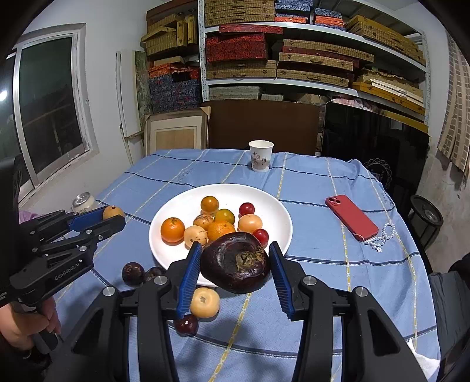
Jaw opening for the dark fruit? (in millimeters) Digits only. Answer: 40
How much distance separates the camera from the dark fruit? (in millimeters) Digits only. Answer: 102
